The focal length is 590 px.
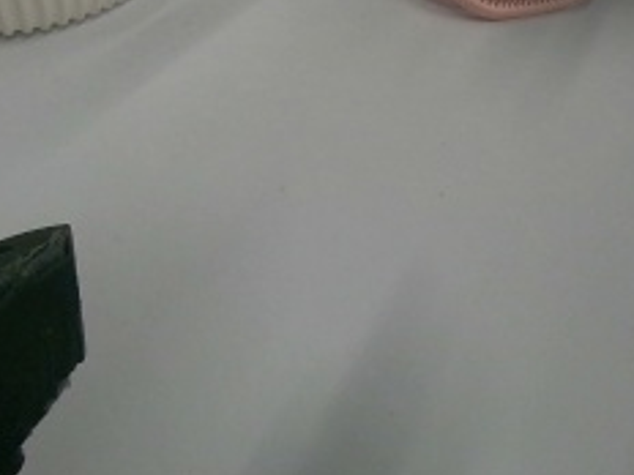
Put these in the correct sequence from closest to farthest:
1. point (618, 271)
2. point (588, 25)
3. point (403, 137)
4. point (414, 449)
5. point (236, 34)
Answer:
point (414, 449)
point (618, 271)
point (403, 137)
point (236, 34)
point (588, 25)

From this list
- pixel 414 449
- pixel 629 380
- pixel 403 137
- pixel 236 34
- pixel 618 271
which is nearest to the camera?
pixel 414 449

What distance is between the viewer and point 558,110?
265 millimetres

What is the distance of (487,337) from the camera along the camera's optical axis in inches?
7.36

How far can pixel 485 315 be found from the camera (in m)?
0.19

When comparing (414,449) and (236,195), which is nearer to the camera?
(414,449)

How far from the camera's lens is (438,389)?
0.570ft

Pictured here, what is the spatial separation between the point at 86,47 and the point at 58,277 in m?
0.19

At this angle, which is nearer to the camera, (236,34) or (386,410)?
(386,410)

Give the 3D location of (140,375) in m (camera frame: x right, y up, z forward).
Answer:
(-0.048, -0.038, 0.163)

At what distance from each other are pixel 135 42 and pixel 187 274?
0.12 metres

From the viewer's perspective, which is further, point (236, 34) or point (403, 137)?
point (236, 34)

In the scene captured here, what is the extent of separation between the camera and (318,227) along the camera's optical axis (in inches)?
8.02

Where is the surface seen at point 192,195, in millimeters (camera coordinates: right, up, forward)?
(-43, 15, 205)

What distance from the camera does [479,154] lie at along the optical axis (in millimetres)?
239

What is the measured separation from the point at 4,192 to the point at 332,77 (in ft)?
0.45

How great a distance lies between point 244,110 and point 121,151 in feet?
0.17

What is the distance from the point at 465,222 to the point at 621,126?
0.351 ft

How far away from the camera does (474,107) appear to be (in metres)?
0.26

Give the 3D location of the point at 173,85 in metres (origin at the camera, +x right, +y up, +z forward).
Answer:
(-0.058, 0.062, 0.238)

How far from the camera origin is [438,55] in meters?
0.28

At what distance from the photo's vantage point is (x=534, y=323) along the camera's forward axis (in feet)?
0.63
